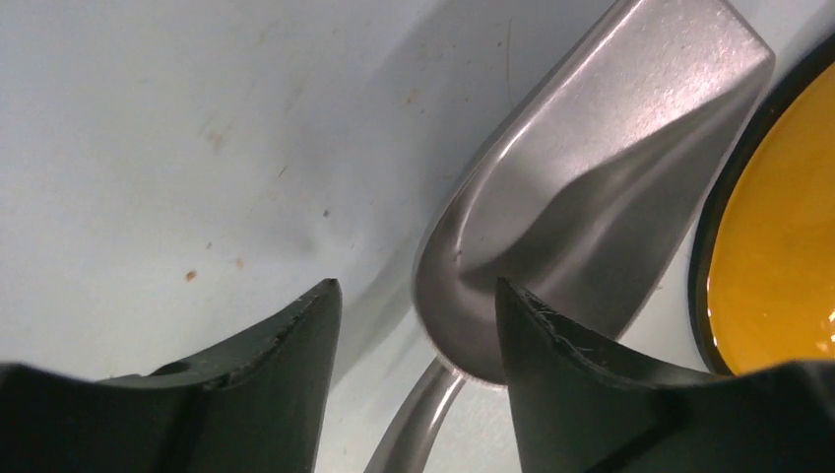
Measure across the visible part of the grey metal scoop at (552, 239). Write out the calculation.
Physical size ≈ 7.3 cm
Edges: (462, 184), (648, 297)
Size in the image = √((648 - 462)² + (297 - 184)²) = 218 px
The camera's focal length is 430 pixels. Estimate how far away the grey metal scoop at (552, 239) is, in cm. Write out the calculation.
Depth = focal length · physical size / size in the image = 430 · 7.3 / 218 = 14.4 cm
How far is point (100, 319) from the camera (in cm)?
15.8
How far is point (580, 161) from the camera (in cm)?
14.5
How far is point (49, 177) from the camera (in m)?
0.140
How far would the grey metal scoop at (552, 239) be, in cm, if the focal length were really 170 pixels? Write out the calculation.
Depth = focal length · physical size / size in the image = 170 · 7.3 / 218 = 5.7 cm
